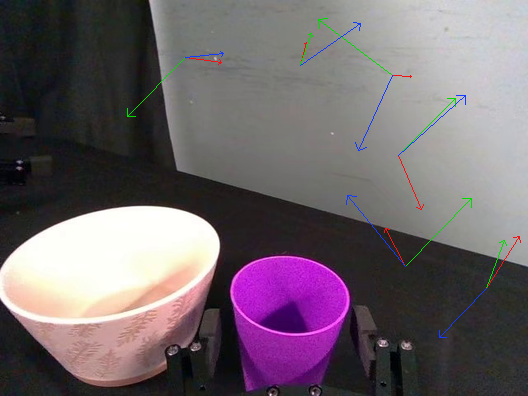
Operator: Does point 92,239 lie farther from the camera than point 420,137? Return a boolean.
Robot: False
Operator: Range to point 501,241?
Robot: The depth is 24 inches.
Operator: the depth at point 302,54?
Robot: I'd say 27 inches.
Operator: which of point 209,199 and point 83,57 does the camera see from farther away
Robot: Point 83,57 is more distant.
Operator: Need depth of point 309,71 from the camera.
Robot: I'd say 27 inches.
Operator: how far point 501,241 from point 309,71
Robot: It comes to 20 inches.
